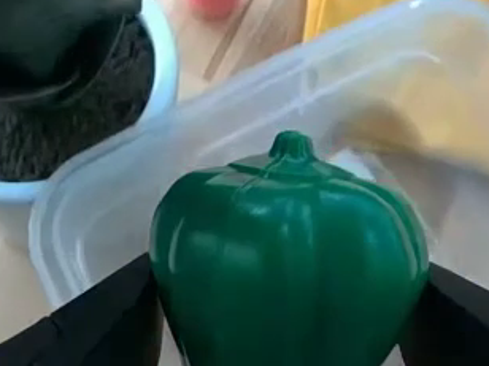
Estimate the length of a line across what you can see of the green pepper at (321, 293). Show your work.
Actual size ≈ 4.3 cm
Opposite edges: (175, 338), (427, 261)
Size in the image = √((427 − 175)² + (338 − 261)²) = 264 px
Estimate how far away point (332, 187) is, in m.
0.078
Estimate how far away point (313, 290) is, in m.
0.073
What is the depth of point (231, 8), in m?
0.270
